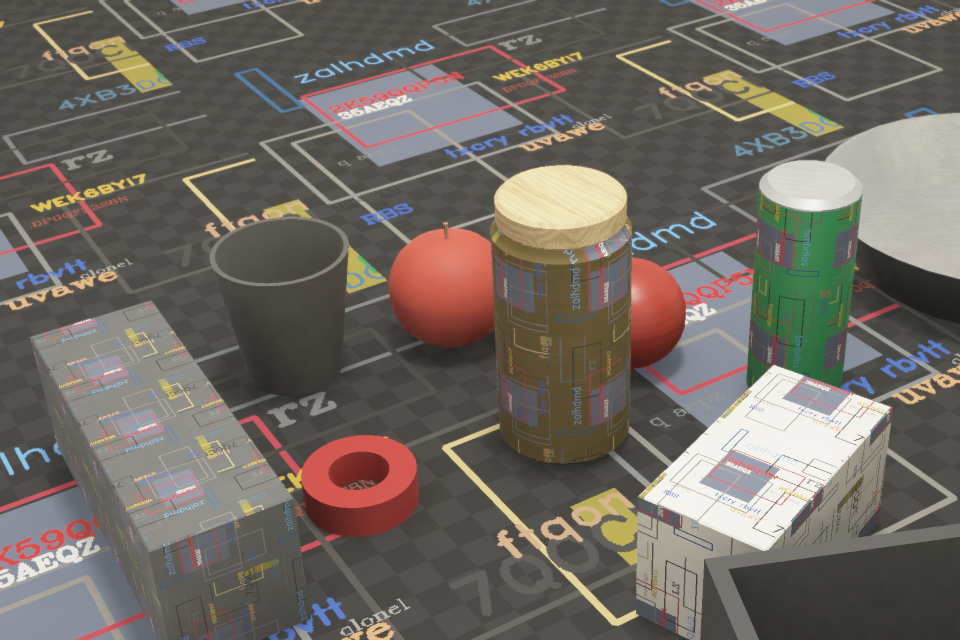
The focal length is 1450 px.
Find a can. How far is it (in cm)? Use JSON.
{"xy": [803, 270], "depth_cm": 75.6}
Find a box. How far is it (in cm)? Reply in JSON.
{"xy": [759, 488], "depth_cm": 64.4}
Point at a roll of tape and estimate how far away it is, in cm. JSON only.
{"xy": [364, 503], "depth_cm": 73.1}
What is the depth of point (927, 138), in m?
1.02
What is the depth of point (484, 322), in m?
0.85
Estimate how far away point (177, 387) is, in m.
0.73
